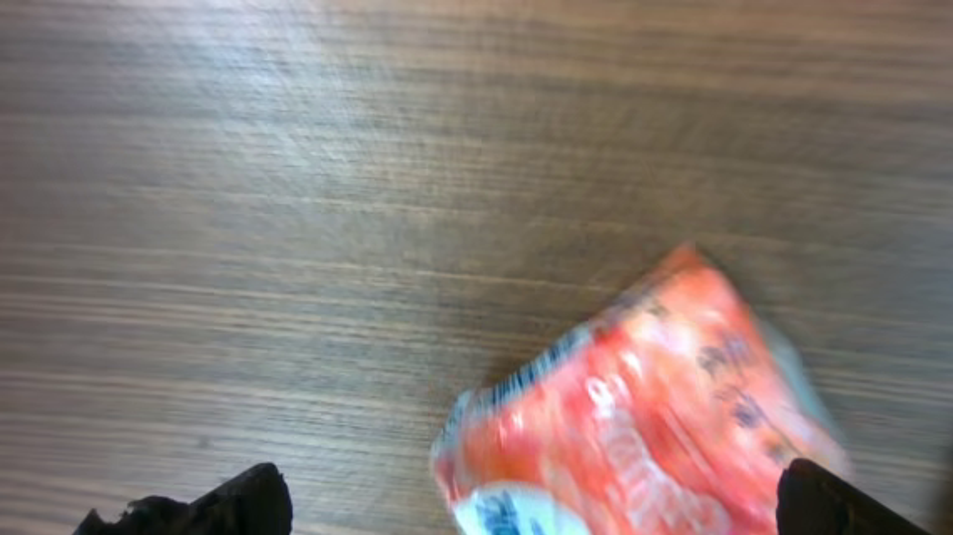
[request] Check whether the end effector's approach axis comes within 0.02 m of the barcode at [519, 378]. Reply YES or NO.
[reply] YES.
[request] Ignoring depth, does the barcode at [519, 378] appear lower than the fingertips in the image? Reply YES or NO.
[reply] NO.
